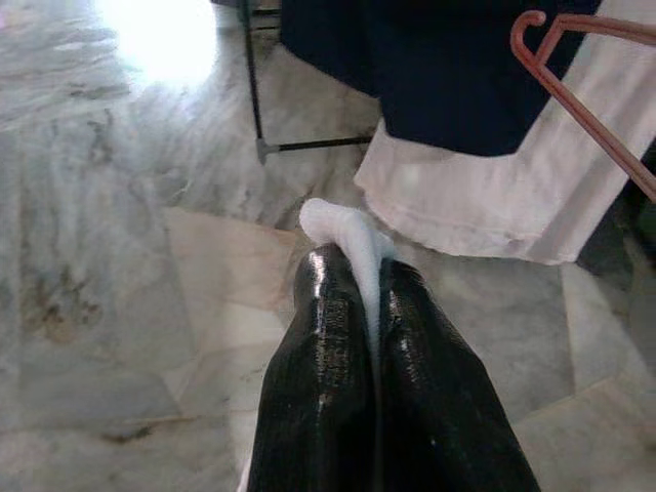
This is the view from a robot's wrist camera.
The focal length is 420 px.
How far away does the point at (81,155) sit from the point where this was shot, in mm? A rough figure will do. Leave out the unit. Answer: 1043
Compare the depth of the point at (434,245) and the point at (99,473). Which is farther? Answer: point at (434,245)
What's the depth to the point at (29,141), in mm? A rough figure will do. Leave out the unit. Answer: 1063
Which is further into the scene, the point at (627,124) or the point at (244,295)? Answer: point at (244,295)
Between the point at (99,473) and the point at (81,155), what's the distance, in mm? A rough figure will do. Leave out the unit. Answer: 756
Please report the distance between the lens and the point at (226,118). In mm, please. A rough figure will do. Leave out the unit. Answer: 1167
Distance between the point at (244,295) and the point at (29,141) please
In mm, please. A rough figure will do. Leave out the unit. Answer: 741
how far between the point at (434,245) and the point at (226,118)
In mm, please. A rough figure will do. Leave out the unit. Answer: 691
